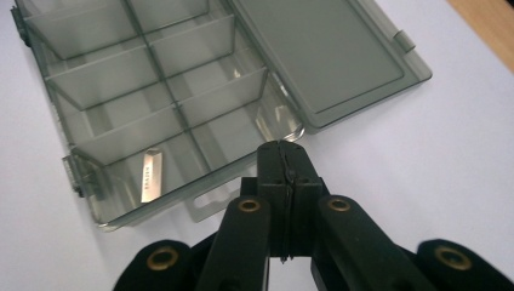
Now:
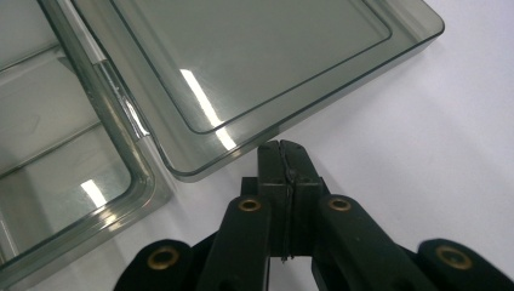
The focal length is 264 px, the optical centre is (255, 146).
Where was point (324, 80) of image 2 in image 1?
[366, 95]
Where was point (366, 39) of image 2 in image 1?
[390, 75]
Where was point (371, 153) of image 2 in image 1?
[390, 136]
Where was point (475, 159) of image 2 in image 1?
[444, 145]
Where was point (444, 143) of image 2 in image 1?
[428, 136]
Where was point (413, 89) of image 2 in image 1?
[414, 105]
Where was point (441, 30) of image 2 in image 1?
[431, 75]
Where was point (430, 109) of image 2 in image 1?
[423, 117]
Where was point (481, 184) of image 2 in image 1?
[446, 158]
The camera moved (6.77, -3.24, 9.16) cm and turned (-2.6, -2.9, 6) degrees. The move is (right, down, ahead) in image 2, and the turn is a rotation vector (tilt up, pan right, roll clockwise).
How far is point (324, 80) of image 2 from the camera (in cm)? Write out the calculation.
Match in image 1: (366, 95)
Lens distortion: small
With the camera's turn undone = (366, 95) rotated by (2.6, 2.9, -6) degrees = (377, 69)
Disparity in x = 377 - 324 = 53 px
Pixels from centre = 377 - 255 = 122 px
Depth = (focal length * move right - pixels from centre * move ahead) / disparity = (264 * 6.77 - 122 * 9.16) / 53 = (1787.28 - 1117.52) / 53 = 669.76 / 53 = 12.6 cm
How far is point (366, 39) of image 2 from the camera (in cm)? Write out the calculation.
Match in image 1: (390, 75)
Lens distortion: small
With the camera's turn undone = (390, 75) rotated by (2.6, 2.9, -6) degrees = (400, 45)
Disparity in x = 400 - 366 = 34 px
Pixels from centre = 400 - 255 = 145 px
Depth = (focal length * move right - pixels from centre * move ahead) / disparity = (264 * 6.77 - 145 * 9.16) / 34 = (1787.28 - 1328.2) / 34 = 459.08 / 34 = 13.5 cm
